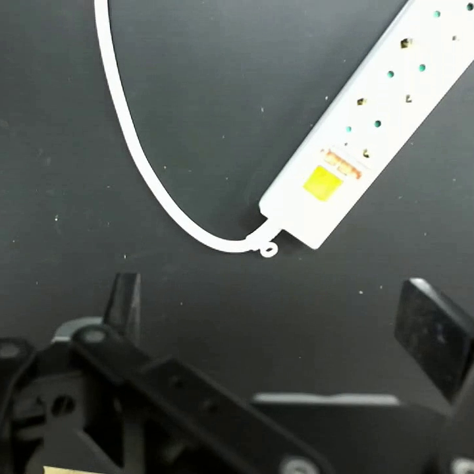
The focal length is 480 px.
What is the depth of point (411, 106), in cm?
31.7
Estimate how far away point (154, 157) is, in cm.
37.5
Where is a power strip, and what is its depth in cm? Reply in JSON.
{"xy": [436, 37], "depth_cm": 30.3}
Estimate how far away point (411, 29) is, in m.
0.304
